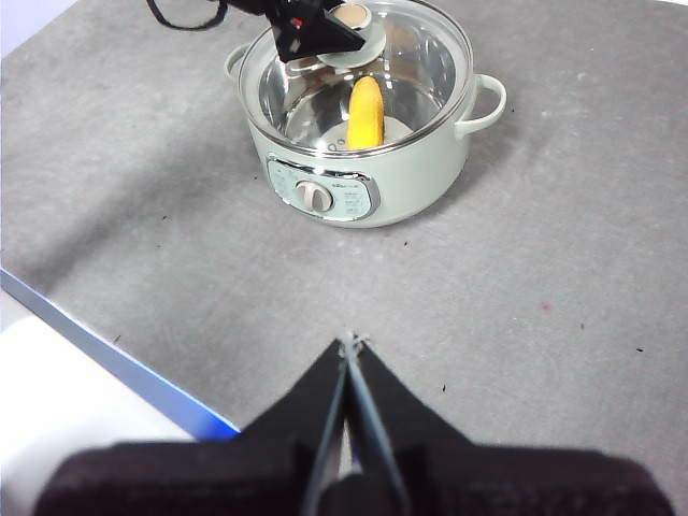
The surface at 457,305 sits 19.6 in from the camera.
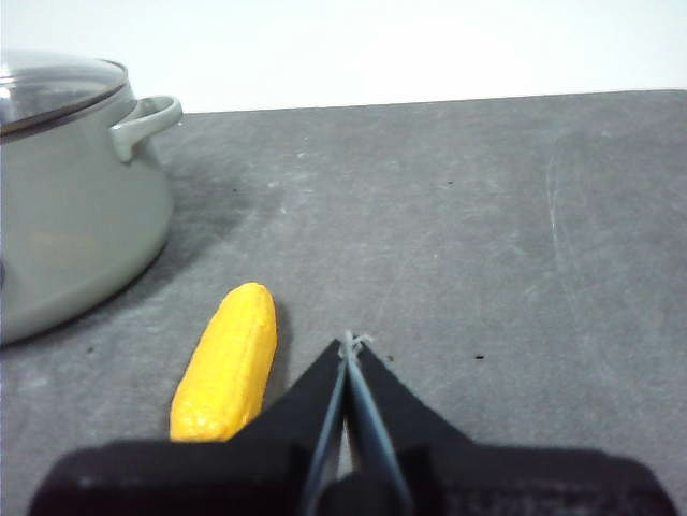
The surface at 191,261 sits 15.7 in from the camera.
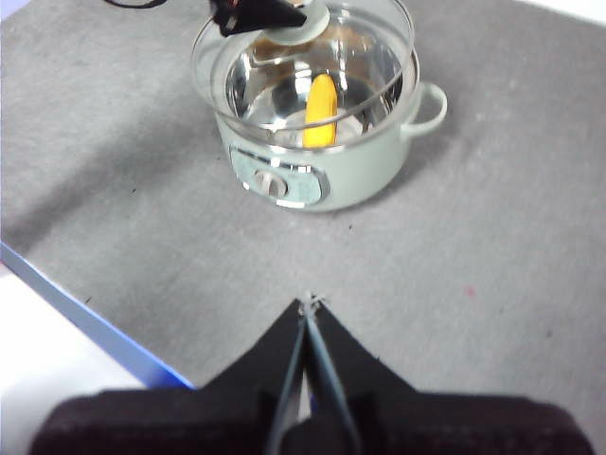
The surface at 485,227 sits 20.6 in from the camera.
